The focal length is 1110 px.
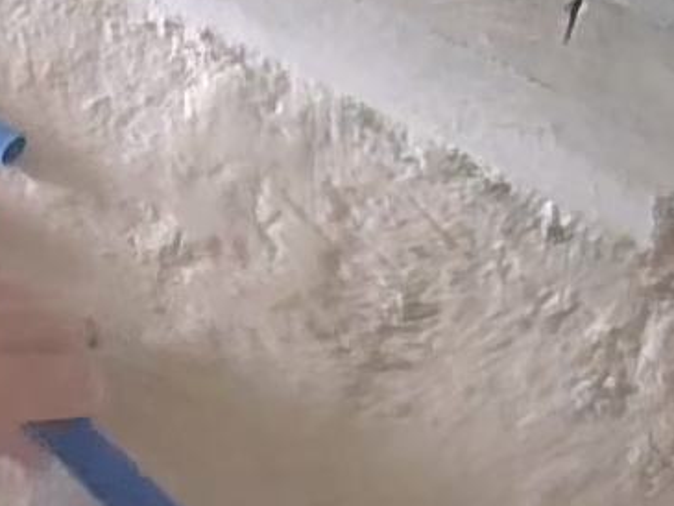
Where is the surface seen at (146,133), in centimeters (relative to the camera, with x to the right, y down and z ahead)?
(-9.9, -6.3, 57.9)

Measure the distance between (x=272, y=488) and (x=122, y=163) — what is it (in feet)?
0.606

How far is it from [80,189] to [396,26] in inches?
7.01

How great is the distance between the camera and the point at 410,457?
50.0 centimetres

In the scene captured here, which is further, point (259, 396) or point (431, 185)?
point (431, 185)

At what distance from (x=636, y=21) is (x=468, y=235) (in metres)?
0.159

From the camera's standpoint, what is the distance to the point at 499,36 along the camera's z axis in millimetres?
490

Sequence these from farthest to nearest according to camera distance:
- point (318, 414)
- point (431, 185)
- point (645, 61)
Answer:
point (431, 185), point (318, 414), point (645, 61)

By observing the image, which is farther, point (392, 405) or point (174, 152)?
point (174, 152)

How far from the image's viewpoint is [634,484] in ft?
1.620

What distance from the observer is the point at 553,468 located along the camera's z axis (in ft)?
1.629

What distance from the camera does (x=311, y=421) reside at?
0.508m

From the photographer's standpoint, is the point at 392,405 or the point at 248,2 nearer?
the point at 392,405

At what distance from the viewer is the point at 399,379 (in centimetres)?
51.9

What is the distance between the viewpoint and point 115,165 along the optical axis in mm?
570

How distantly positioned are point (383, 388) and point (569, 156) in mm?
152

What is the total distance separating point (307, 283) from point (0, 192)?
16.2cm

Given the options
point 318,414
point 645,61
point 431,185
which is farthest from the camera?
point 431,185

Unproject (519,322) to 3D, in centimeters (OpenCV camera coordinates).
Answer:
(8.8, 3.3, 53.5)

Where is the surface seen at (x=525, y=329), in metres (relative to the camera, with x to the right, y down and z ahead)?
(0.090, 0.036, 0.533)

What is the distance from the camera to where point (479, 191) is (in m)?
0.568

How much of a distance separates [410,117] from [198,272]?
0.447ft

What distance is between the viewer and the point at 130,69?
1.975 ft
